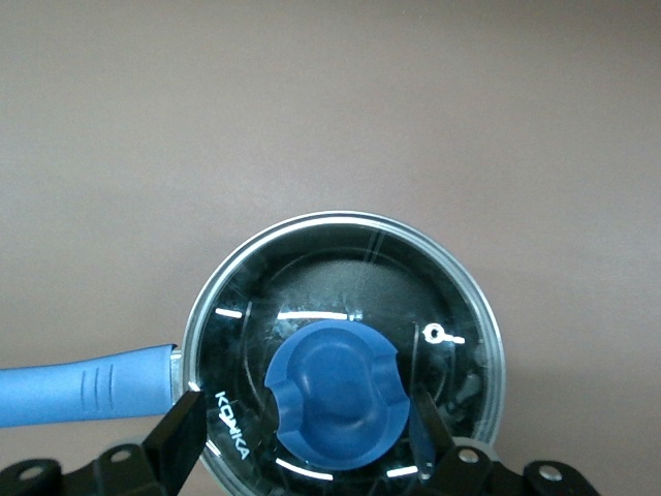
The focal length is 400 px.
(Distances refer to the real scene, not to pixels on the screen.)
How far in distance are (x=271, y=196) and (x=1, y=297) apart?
0.22 m

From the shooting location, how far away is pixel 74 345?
0.996 ft

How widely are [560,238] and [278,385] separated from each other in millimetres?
240

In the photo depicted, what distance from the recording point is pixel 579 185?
0.30 meters

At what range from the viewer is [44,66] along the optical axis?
0.32m

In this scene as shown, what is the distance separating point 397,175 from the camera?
303mm

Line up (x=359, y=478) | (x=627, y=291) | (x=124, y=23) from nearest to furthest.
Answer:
(x=359, y=478) → (x=627, y=291) → (x=124, y=23)

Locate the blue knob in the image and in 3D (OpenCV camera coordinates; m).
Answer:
(336, 395), at (0.001, 0.059, 0.166)

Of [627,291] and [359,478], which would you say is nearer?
[359,478]

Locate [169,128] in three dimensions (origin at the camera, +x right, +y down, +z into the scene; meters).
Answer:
(-0.129, -0.097, 0.313)

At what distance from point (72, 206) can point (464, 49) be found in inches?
12.95

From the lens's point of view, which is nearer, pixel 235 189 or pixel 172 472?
pixel 172 472

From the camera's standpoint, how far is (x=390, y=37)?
311mm

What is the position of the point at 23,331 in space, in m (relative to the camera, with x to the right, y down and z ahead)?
(-0.240, 0.061, 0.306)

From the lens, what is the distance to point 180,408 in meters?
0.14

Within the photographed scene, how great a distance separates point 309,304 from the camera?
251mm

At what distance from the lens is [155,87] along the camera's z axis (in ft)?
1.04
